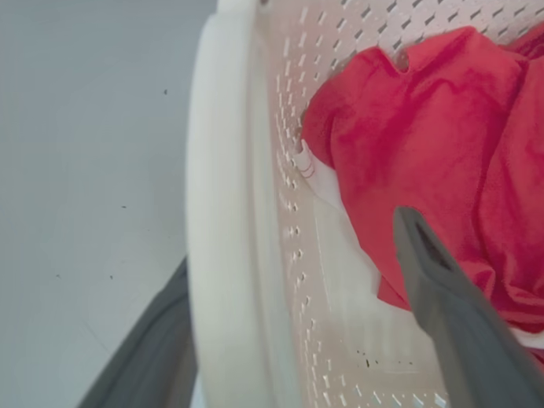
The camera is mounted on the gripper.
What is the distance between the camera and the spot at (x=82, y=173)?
8.8 inches

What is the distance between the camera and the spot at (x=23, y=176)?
8.8 inches

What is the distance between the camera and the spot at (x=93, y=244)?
8.9 inches

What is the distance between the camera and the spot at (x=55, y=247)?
8.9 inches

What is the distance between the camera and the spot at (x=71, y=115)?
8.8 inches

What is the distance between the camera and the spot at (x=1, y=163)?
8.9 inches

